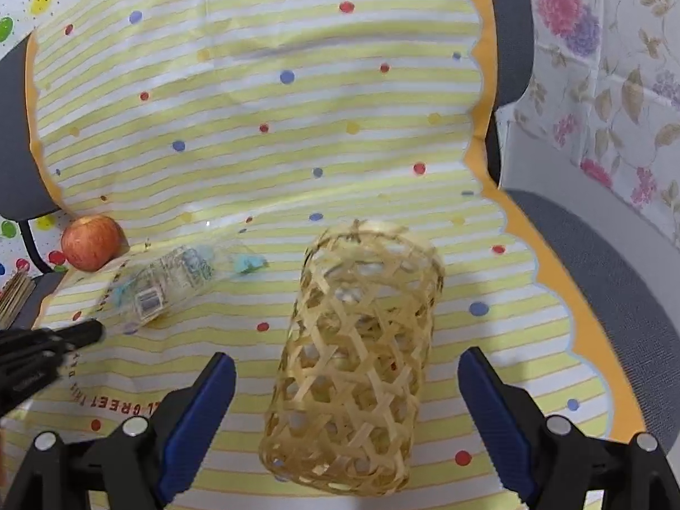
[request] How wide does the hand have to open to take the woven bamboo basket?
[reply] 7.0 cm
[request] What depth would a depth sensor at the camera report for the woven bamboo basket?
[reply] 14.7 cm
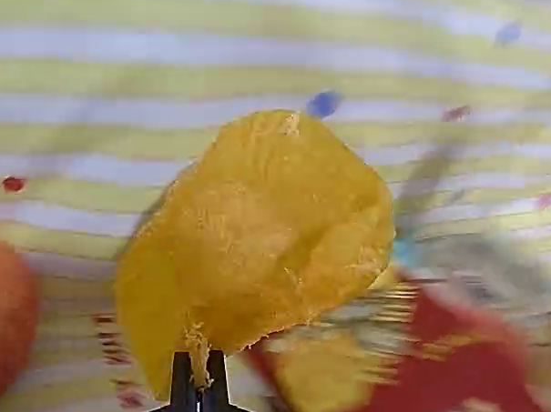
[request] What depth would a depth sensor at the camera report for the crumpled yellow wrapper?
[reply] 13.2 cm
